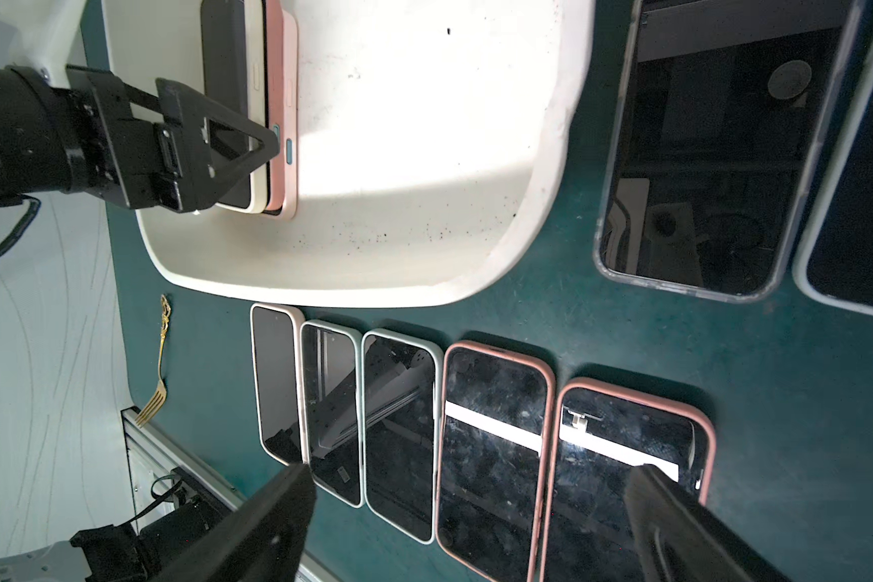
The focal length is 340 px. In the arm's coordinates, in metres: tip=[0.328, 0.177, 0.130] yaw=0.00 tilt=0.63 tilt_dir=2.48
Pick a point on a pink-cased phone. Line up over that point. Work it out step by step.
Pink-cased phone: at (524, 360)
Where the gripper would land: (566, 371)
Gap right in the picture ≈ -0.023 m
Gap up in the picture ≈ 0.005 m
Picture right, in the arm's axes = (cos(yaw), sin(yaw)) = (cos(0.00), sin(0.00)) = (1.000, 0.000)
Picture up, in the arm's axes = (-sin(yaw), cos(yaw)) = (0.000, 1.000)
Move = gap right · picture right + gap up · picture up = -0.023 · (1.000, 0.000) + 0.005 · (0.000, 1.000) = (-0.023, 0.005) m
Target = tip + move = (0.328, 0.177) + (-0.023, 0.005) = (0.305, 0.182) m
Distance to move = √((-0.023)² + 0.005²) = 0.024 m
Lined up already (within 0.02 m)? 0.024 ≥ 0.02, so no
